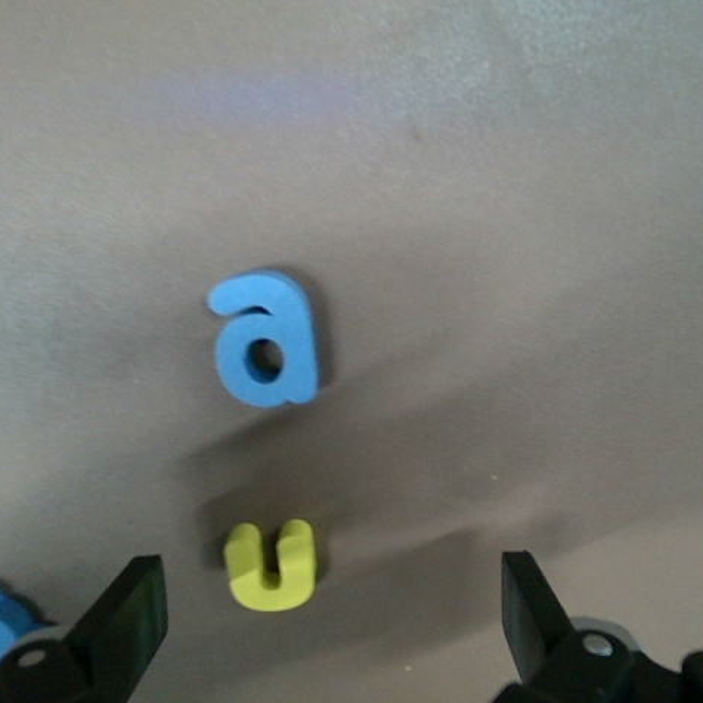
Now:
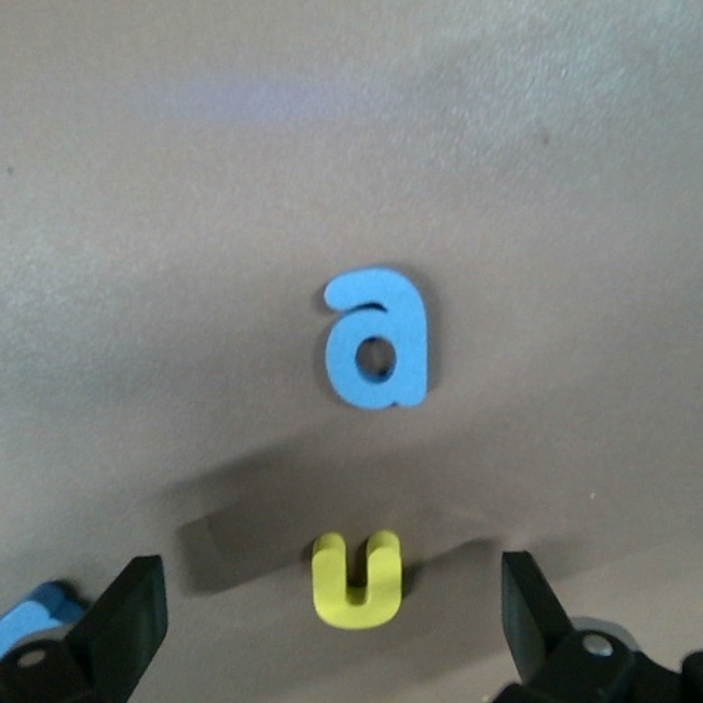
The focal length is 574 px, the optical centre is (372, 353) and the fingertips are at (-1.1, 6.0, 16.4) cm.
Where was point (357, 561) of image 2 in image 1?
[272, 548]
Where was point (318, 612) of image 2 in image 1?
[235, 597]
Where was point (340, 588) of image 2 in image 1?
[255, 574]
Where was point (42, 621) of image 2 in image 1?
out of view
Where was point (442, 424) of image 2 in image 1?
[339, 417]
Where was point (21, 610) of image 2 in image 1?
out of view
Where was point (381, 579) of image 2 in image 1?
[293, 564]
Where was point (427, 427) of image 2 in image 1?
[324, 421]
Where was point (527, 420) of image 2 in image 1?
[423, 411]
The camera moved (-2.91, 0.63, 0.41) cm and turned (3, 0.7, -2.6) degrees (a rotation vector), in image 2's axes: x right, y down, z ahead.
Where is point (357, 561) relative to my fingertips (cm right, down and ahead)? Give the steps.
In image 1: (272, 548)
Lens distortion: small
Without the rotation = (272, 548) rotated by (-3, -0.7, 2.6) degrees = (253, 578)
Disparity in x = 253 - 357 = -104 px
Pixels from centre = 253 - 372 = -119 px
Depth = (focal length · move right - pixels from centre · move ahead) / disparity = (574 · (-2.91) - (-119) · 0.41) / (-104) = (-1670.34 - (-48.79)) / (-104) = -1621.55 / (-104) = 15.6 cm
Right of the camera = (x - centre x) · depth / focal length = (357 - 372) · 15.6 / 574 = -0.4 cm
Down from the camera = (y - centre y) · depth / focal length = (561 - 353) · 15.6 / 574 = 5.7 cm
Offset = (right, down, depth) - fingertips = (-0.4, 5.7, 15.6) - (-1.1, 6.0, 16.4) = (0.7, -0.3, -0.8) cm
Is that point where the fingertips would close? yes
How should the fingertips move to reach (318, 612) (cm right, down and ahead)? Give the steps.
In image 1: (235, 597)
Lens distortion: small
Without the rotation = (235, 597) rotated by (-3, -0.7, 2.6) degrees = (212, 627)
Disparity in x = 212 - 318 = -106 px
Pixels from centre = 212 - 372 = -160 px
Depth = (focal length · move right - pixels from centre · move ahead) / disparity = (574 · (-2.91) - (-160) · 0.41) / (-106) = (-1670.34 - (-65.6)) / (-106) = -1604.74 / (-106) = 15.1 cm
Right of the camera = (x - centre x) · depth / focal length = (318 - 372) · 15.1 / 574 = -1.4 cm
Down from the camera = (y - centre y) · depth / focal length = (612 - 353) · 15.1 / 574 = 6.8 cm
Offset = (right, down, depth) - fingertips = (-1.4, 6.8, 15.1) - (-1.1, 6.0, 16.4) = (-0.3, 0.8, -1.3) cm
Is that point where the fingertips would close? yes
